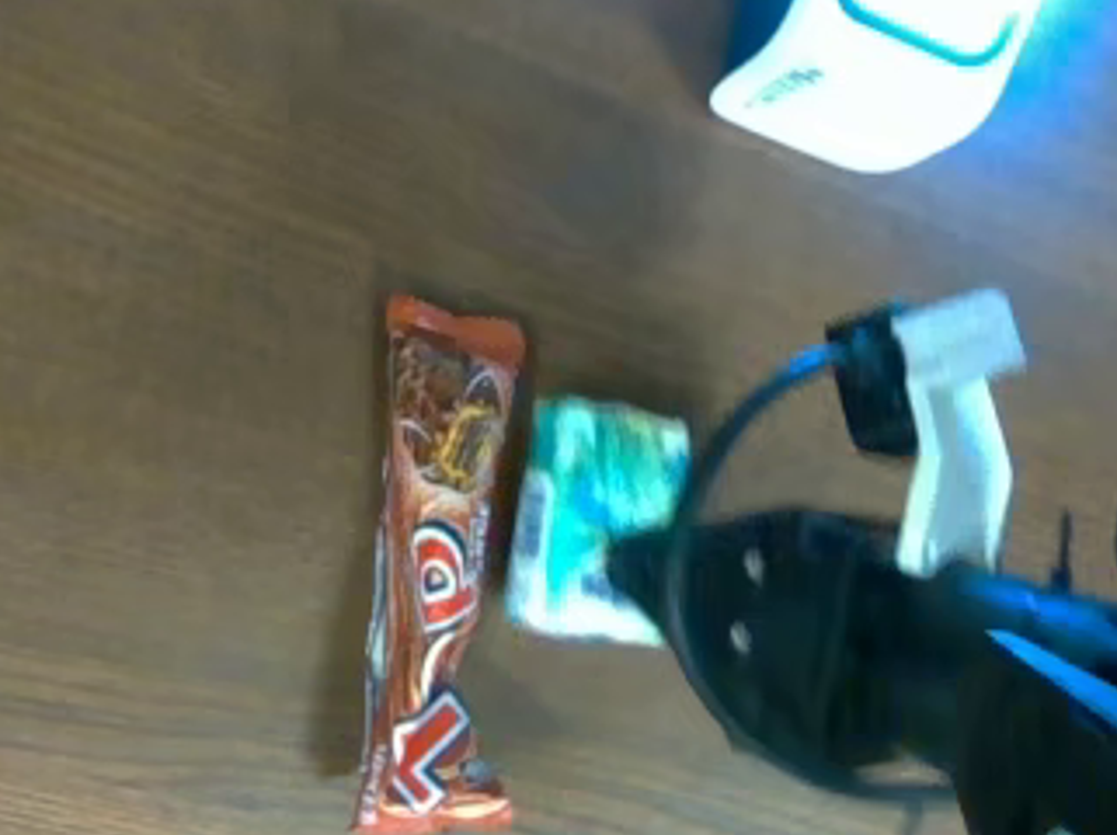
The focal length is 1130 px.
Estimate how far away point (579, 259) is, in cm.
42.1
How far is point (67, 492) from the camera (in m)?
0.359
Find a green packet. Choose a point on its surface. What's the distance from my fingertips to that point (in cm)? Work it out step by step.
Where the fingertips would meet: at (393, 706), depth: about 9.5 cm
Green packet: at (603, 474), depth: about 37.9 cm
Ahead = object depth - fingertip depth = 37.9 - 9.5 = 28.4 cm
Right of the fingertips: about 6.8 cm
Down from the fingertips: about 2.3 cm
Distance = sqrt(ahead^2 + right^2 + down^2) = sqrt(28.4^2 + 6.8^2 + 2.3^2) = 29.3 cm
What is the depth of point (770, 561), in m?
0.315
